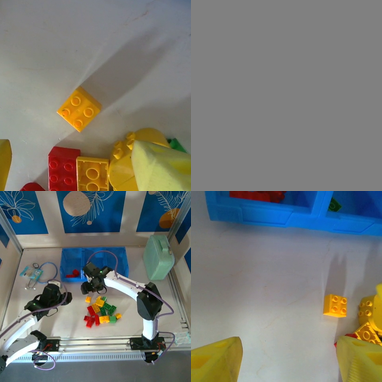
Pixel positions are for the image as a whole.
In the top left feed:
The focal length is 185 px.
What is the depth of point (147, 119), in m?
0.18
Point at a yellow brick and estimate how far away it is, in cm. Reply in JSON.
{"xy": [92, 176], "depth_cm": 18.4}
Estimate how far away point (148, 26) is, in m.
0.17
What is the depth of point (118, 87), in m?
0.18
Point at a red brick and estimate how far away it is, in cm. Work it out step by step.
Pixel: (63, 169)
Opposite edges: (48, 170), (76, 170)
Span in the image = 76 - 48 = 28 px
True span ≈ 3.0 cm
Depth = focal length × true span / span in the image = 185 × 3.0 / 28 = 19.8 cm
